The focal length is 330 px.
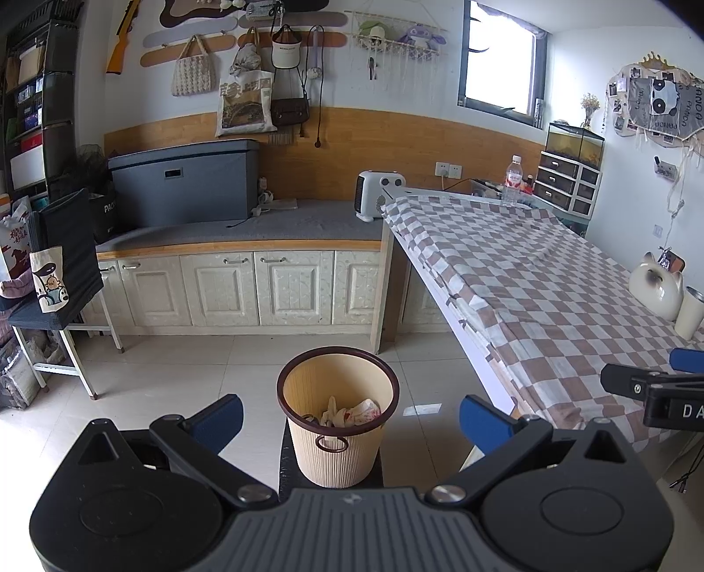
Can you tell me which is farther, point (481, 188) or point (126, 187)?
point (481, 188)

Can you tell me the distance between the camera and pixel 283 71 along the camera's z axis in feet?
4.353

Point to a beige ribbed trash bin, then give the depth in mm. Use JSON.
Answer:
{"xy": [337, 458], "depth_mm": 605}

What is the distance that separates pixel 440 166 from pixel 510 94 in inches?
30.50

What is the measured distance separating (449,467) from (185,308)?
4.381 feet

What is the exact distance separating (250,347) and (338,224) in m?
0.701

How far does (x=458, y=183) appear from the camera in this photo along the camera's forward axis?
1.793m

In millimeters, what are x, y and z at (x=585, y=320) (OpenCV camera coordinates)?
(404, -2, 461)

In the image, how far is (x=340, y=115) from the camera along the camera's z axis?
152.1cm

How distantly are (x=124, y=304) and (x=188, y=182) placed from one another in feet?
2.258

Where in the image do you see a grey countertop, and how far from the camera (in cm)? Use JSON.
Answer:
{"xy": [247, 229], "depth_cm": 134.2}

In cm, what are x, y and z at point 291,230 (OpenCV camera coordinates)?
(-25.5, -38.4, 134.1)

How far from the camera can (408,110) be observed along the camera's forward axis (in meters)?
1.540

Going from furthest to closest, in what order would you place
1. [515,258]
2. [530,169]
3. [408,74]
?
[530,169], [408,74], [515,258]

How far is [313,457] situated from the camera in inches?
25.12

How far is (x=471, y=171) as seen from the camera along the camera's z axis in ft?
5.772

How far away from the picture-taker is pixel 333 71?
1374mm

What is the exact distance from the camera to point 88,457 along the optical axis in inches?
2.52
